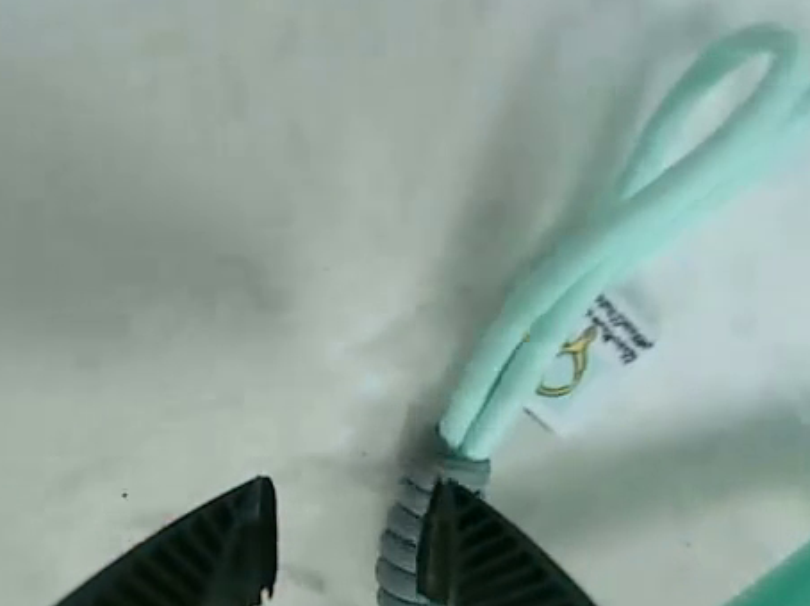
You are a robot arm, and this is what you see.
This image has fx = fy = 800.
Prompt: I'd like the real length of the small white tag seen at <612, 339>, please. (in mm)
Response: That's around 30 millimeters.

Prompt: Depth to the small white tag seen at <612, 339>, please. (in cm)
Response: Approximately 17.0 centimeters.

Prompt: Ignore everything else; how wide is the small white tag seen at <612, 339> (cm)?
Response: roughly 1.4 centimeters

